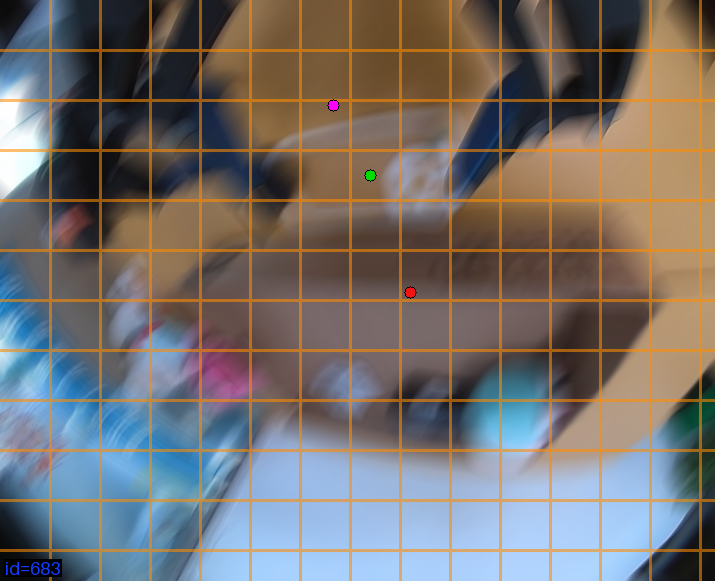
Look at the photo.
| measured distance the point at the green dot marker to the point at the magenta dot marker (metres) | 0.06 |
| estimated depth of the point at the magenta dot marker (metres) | 0.18 |
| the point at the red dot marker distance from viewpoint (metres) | 0.15 |
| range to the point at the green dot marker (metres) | 0.20 |
